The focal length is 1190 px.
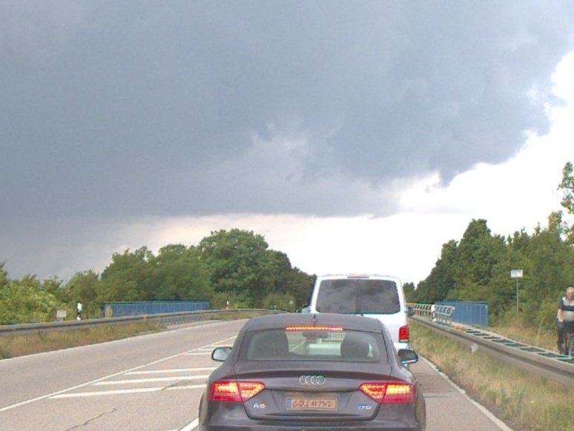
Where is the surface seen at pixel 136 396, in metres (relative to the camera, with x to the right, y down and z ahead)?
(-2.38, 2.74, 19.05)

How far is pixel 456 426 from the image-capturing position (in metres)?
14.8

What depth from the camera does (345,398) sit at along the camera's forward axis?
872 cm

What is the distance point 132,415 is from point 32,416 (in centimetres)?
128

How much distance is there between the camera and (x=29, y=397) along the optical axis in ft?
62.6

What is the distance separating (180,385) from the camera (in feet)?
71.2

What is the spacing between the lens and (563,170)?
130ft

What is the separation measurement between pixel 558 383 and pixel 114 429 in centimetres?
706

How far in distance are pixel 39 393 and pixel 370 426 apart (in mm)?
12322

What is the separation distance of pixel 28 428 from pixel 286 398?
6.52 meters

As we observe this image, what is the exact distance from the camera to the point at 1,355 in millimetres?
30652

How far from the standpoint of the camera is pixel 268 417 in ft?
28.6

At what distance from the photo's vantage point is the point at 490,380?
20.4 meters

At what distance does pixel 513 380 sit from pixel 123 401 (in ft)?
20.8

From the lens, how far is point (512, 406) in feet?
52.5

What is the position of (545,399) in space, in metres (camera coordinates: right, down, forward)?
(3.50, 2.37, 15.89)

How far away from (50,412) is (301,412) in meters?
8.48

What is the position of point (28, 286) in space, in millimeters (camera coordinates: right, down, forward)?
(-10720, 2841, 50622)
